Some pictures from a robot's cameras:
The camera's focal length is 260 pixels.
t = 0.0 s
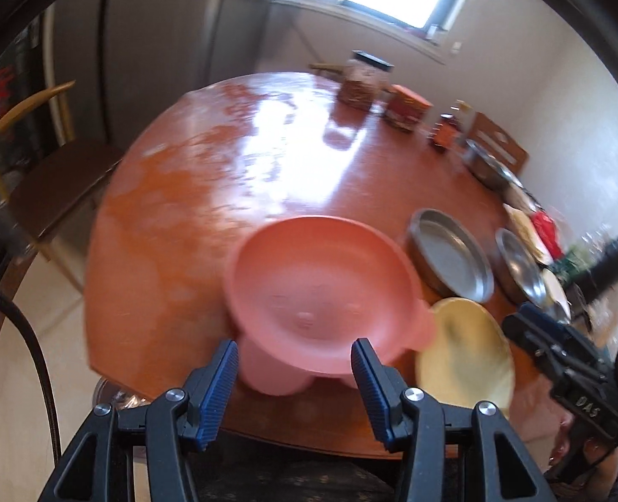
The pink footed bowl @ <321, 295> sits 20.0cm from the camera.
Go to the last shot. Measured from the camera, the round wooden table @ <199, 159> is 27.2cm away.
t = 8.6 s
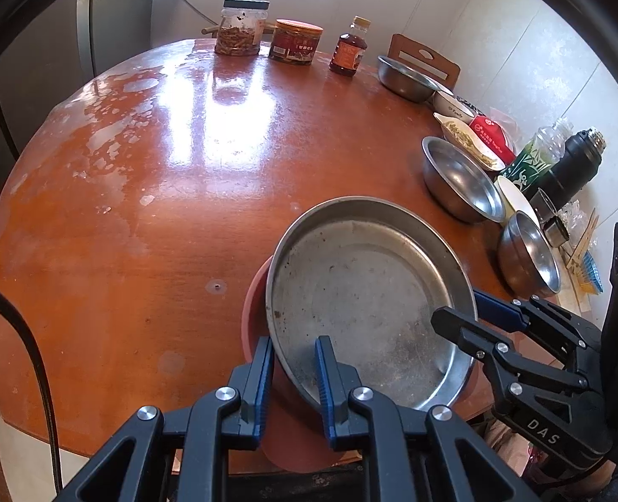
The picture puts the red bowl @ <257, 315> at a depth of 12.4cm.
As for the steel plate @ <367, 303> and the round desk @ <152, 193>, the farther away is the round desk.
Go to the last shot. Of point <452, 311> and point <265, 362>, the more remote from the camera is point <452, 311>.
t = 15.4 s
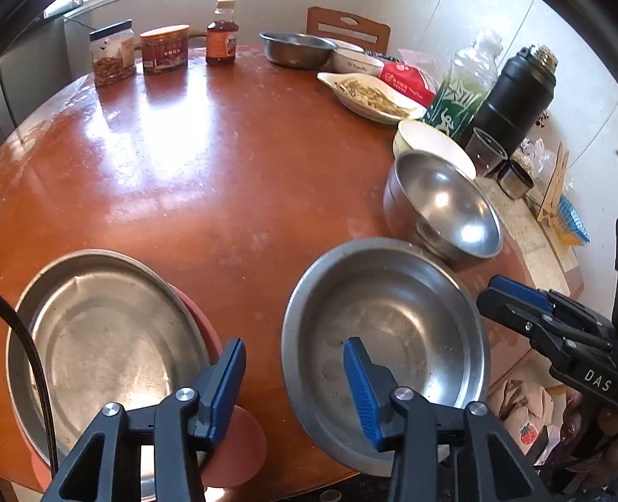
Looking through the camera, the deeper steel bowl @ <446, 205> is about 22.0cm away.
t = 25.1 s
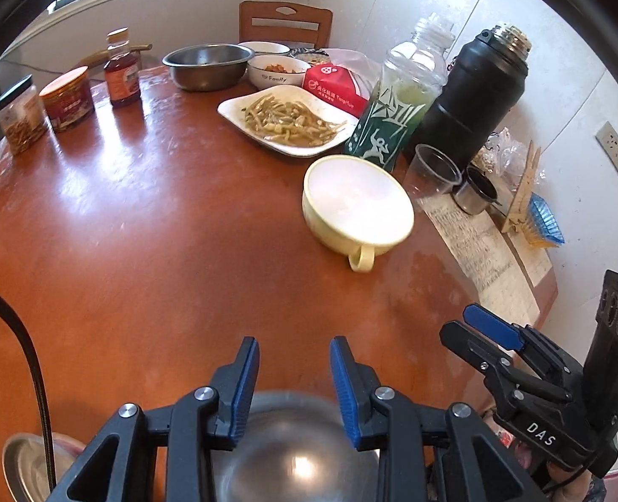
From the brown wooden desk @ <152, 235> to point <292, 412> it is 20.2cm.
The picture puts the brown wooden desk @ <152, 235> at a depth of 22.0cm.
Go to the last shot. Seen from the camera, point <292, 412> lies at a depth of 14.5cm.
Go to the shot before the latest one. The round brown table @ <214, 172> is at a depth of 23.1cm.
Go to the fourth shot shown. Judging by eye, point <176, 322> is 18.7cm from the camera.
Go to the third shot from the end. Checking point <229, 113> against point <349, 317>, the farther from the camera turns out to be point <229, 113>.
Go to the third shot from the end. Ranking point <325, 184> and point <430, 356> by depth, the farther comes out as point <325, 184>.
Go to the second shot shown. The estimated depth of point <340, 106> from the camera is 36.7cm.
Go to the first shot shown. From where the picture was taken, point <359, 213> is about 29.9cm away.
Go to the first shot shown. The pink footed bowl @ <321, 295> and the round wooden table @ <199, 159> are 21.1cm apart.
